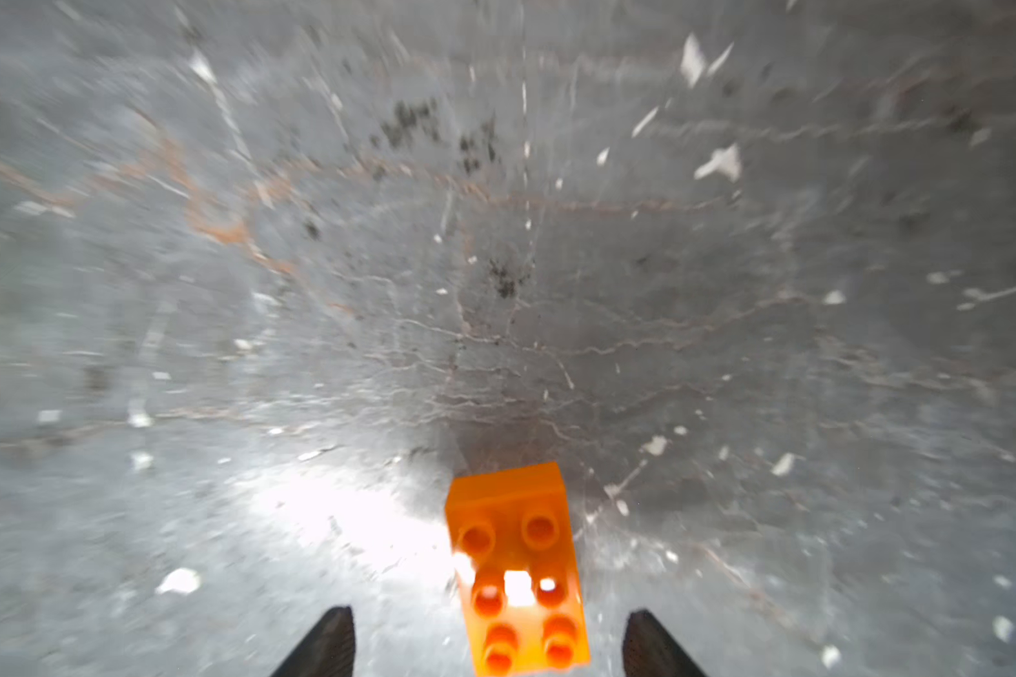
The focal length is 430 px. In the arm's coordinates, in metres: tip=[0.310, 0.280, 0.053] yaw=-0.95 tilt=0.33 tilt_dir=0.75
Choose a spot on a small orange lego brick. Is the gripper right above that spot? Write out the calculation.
Small orange lego brick: pixel (514, 557)
Where the gripper would land: (502, 582)
Gap right in the image ~ 0.003 m
Gap up in the image ~ 0.006 m
Image right, in the arm's axes = (cos(yaw), sin(yaw)) = (cos(-0.95), sin(-0.95)) = (0.582, -0.813)
Image up, in the arm's axes = (-sin(yaw), cos(yaw)) = (0.813, 0.582)
Move = gap right * image right + gap up * image up = 0.003 * (0.582, -0.813) + 0.006 * (0.813, 0.582) = (0.007, 0.001) m
Target = tip + move = (0.310, 0.280) + (0.007, 0.001) = (0.317, 0.281) m
Length of the move = sqrt(0.007**2 + 0.001**2) = 0.007 m
Lined up (within 0.02 m)? 0.007 < 0.02, so yes
